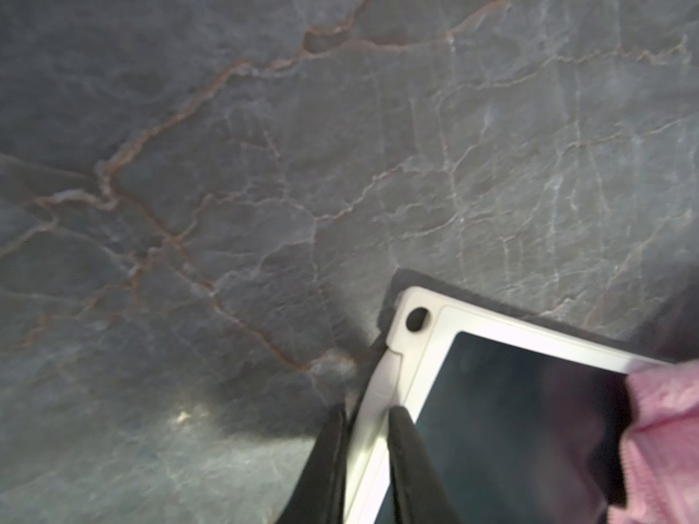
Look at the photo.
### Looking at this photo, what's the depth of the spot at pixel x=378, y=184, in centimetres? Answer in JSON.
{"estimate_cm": 7.9}

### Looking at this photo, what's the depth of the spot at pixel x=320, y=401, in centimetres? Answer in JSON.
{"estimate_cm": 9.3}

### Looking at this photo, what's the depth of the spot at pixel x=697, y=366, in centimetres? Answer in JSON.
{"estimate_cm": 12.3}

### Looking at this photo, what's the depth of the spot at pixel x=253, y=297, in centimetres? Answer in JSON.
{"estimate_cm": 7.9}

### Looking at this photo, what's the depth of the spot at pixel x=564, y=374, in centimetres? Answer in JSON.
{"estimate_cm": 11.3}

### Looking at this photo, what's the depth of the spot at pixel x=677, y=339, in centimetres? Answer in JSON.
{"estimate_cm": 12.6}

